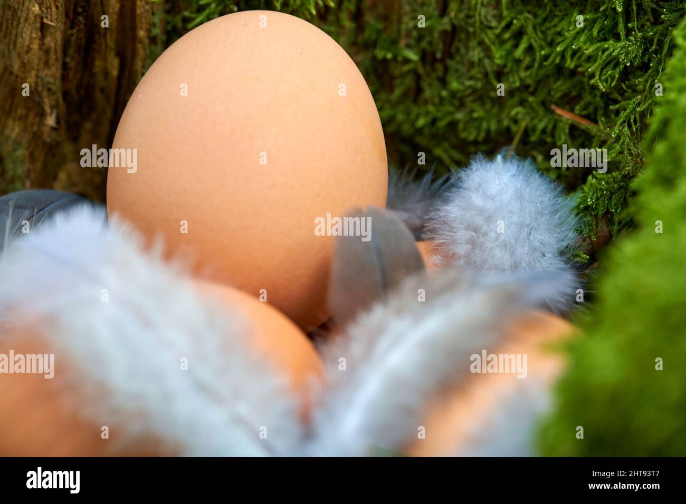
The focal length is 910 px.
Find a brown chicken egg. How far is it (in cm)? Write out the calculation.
Pixel: (249, 155)
Endpoints: (230, 16), (272, 303)
Size in the image = sqrt((272 - 230)^2 + (303 - 16)^2) = 290 px
Real size: about 4.7 cm
Distance from the camera = focal length * real size / size in the image = 910 * 4.7 / 290 = 14.7 cm
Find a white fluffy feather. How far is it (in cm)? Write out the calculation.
Pixel: (410, 357)
Endpoints: (307, 447), (564, 275)
Size in the image = sqrt((564 - 307)^2 + (447 - 275)^2) = 309 px
Real size: about 4.2 cm
Distance from the camera = focal length * real size / size in the image = 910 * 4.2 / 309 = 12.4 cm
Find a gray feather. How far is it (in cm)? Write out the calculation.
Pixel: (370, 264)
Endpoints: (335, 317), (400, 221)
Size in the image = sqrt((400 - 335)^2 + (317 - 221)^2) = 116 px
Real size: about 1.8 cm
Distance from the camera = focal length * real size / size in the image = 910 * 1.8 / 116 = 14.1 cm
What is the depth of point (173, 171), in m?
0.146
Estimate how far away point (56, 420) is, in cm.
12.5
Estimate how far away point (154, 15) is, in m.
0.181
